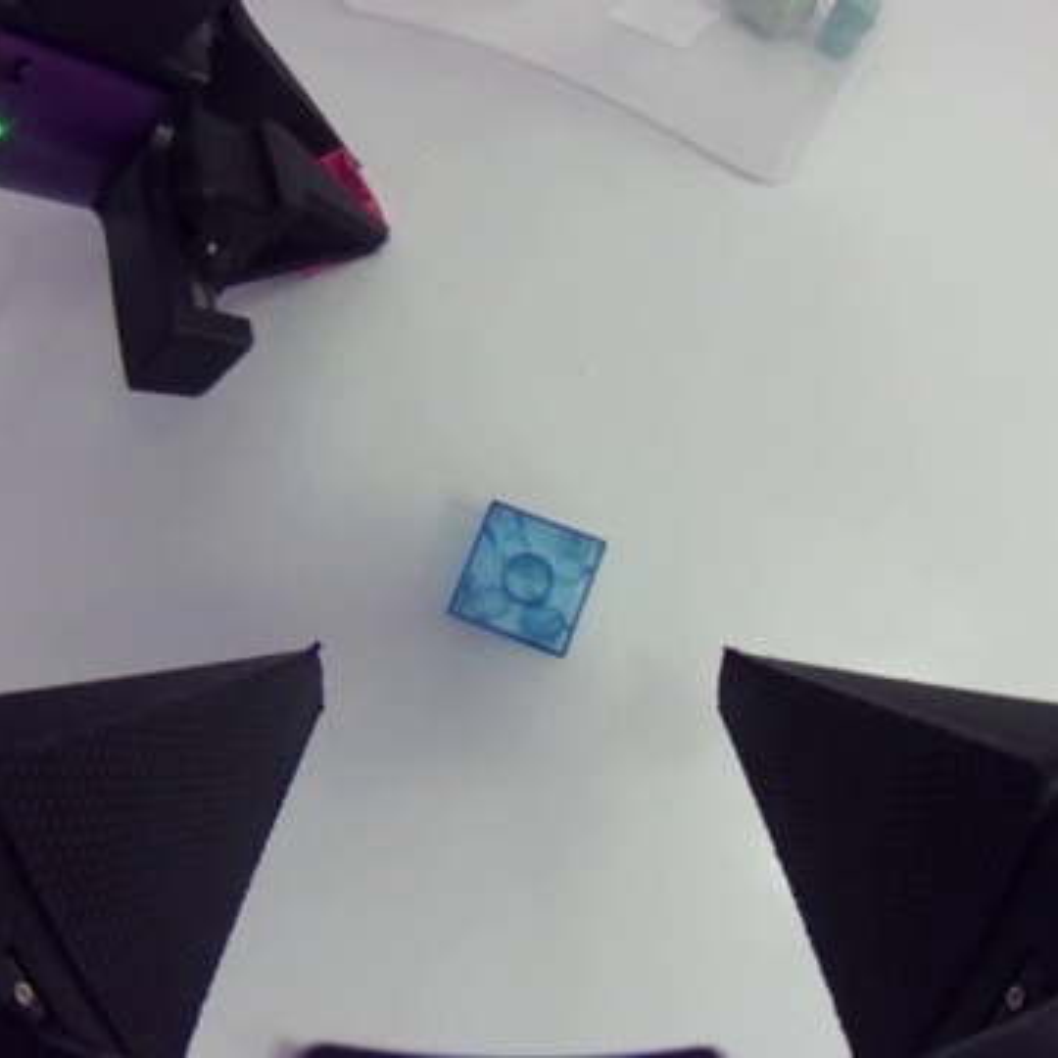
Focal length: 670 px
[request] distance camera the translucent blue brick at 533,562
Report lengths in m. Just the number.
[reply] 0.169
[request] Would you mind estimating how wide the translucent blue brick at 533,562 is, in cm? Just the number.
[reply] 3.1
